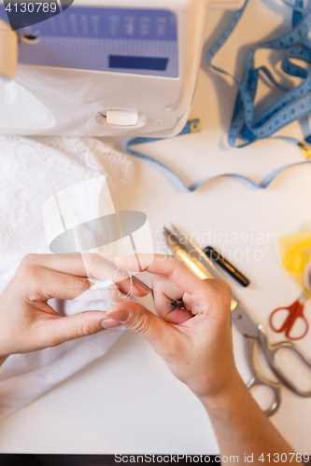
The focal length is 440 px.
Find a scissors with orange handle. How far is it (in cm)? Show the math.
Location: (291, 318)
Edge pixels: (285, 334), (304, 294)
Span in the image = √((304 - 285)² + (334 - 294)²) = 44 px
Actual span ≈ 5.1 cm
Distance = focal length × actual span / span in the image = 440 × 5.1 / 44 = 51.0 cm
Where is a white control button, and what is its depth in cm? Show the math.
Location: (122, 116)
Edge pixels: (106, 116), (138, 116)
Span in the image = 138 - 106 = 32 px
Actual span ≈ 2.8 cm
Distance = focal length × actual span / span in the image = 440 × 2.8 / 32 = 38.5 cm
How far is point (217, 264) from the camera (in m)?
0.511
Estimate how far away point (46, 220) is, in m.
0.488
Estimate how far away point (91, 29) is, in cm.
31.1
